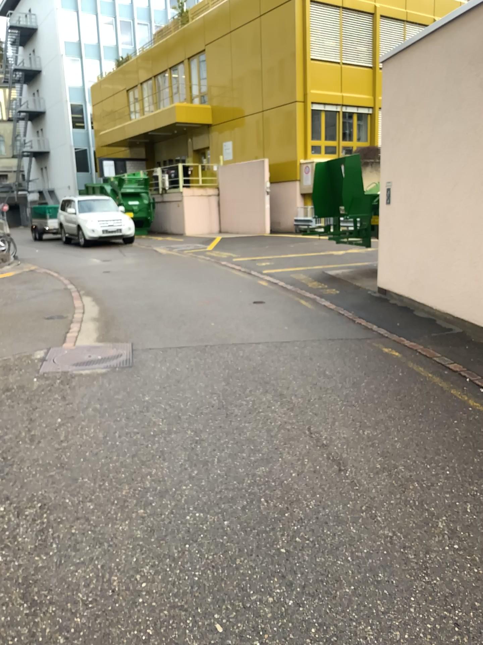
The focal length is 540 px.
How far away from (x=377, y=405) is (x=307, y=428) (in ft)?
2.26

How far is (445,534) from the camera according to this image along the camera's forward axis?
2547 millimetres

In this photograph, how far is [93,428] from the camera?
366 cm

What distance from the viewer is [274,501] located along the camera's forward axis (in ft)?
9.19

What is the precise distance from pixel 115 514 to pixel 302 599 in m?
1.04

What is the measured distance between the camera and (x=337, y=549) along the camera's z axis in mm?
2436

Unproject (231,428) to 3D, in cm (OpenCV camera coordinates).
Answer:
(-6, 77, 366)

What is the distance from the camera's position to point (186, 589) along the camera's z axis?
219 cm

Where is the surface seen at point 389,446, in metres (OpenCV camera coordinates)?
(0.95, 0.83, 3.41)

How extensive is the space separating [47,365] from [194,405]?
63.9 inches

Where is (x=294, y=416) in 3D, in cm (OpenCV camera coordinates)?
(39, 72, 387)

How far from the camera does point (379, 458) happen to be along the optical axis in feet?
10.7

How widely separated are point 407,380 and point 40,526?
3.07 meters

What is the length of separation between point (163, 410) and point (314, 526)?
1.66 m

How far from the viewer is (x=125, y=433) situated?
11.8 ft

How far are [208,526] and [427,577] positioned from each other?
3.28 feet

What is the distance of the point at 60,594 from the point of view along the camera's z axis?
217 cm

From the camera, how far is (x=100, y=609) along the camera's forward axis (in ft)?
6.86
